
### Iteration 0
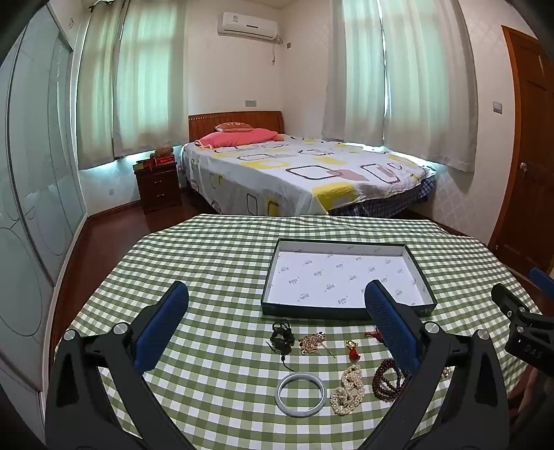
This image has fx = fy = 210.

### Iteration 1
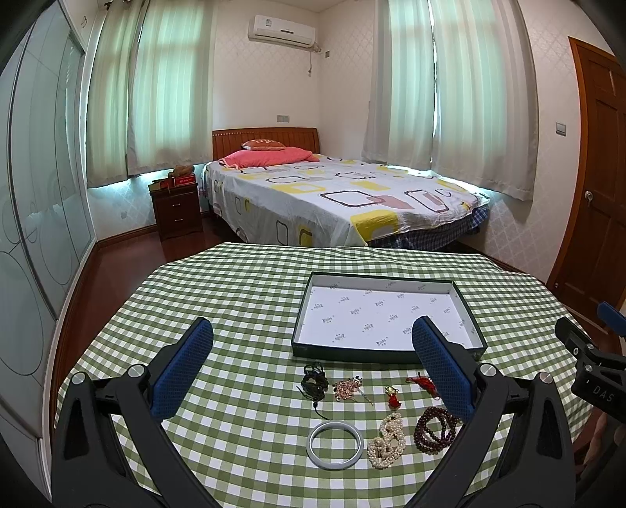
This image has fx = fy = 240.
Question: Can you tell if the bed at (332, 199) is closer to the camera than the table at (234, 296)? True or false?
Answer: false

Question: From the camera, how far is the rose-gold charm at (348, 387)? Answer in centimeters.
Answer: 30.4

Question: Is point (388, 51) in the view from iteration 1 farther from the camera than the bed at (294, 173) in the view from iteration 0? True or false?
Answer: true

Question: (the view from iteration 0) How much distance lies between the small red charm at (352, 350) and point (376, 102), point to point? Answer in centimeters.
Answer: 206.6

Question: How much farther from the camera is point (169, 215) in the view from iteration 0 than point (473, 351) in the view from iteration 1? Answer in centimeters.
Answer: 162.5

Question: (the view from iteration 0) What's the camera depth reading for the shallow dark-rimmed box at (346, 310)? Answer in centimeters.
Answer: 31.9

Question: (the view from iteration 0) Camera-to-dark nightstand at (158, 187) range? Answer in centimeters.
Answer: 192.9

